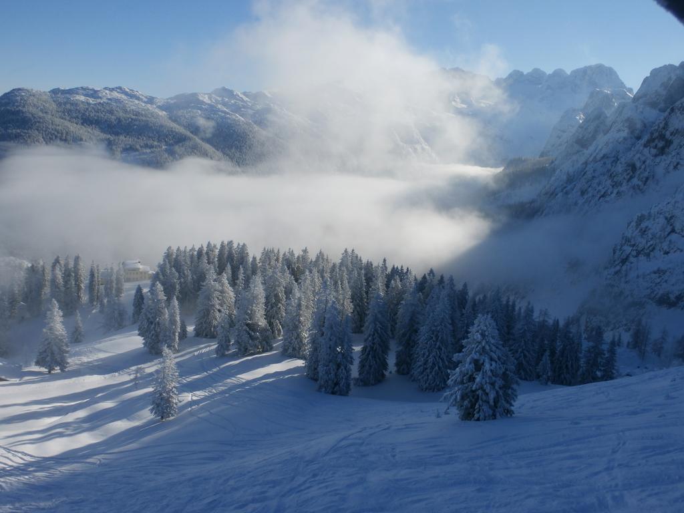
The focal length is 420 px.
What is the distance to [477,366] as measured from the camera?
20375 mm

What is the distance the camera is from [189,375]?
144 ft

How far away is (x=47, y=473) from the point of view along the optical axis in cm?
2264

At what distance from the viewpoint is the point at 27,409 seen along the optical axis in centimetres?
3550

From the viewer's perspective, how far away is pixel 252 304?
51.6m

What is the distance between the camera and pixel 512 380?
20.2m

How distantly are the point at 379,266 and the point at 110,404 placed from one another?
156 ft

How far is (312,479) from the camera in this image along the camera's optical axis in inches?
603

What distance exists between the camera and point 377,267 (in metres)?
76.8

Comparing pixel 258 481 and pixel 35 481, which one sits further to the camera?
pixel 35 481

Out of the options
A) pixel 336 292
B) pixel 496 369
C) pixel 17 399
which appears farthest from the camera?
pixel 336 292

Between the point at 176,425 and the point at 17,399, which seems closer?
the point at 176,425

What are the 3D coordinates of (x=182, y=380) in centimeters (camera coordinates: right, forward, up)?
(-1616, 4234, -1257)

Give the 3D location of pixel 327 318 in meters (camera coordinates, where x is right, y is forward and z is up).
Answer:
(-1.46, 42.38, -6.27)

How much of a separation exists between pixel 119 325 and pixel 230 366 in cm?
4322

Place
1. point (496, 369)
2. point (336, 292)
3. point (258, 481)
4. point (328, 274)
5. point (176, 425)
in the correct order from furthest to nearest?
1. point (328, 274)
2. point (336, 292)
3. point (176, 425)
4. point (496, 369)
5. point (258, 481)

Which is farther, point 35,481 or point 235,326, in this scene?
point 235,326

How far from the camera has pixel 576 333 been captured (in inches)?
2356

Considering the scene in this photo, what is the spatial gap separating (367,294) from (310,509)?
6020 centimetres

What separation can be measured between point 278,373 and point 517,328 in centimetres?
3025

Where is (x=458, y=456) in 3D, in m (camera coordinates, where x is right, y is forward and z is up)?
(4.22, 15.10, -7.24)

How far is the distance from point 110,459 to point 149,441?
3500mm

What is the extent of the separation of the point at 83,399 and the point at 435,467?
3776cm
